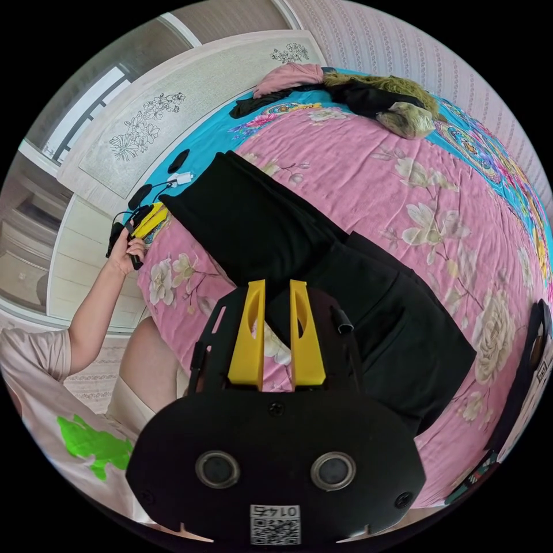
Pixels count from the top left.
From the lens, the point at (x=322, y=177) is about twenty-seven centimetres away.
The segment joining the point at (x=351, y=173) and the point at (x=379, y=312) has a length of twenty-seven centimetres.
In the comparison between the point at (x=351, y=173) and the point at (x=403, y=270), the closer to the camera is the point at (x=403, y=270).
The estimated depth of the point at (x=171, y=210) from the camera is thirty-seven centimetres.
